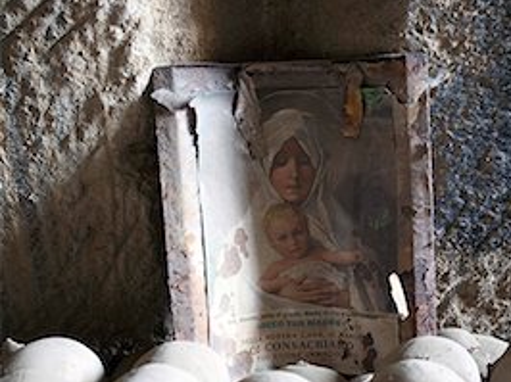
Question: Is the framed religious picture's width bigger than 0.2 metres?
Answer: Yes.

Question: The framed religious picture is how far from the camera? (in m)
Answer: Around 1.89 metres.

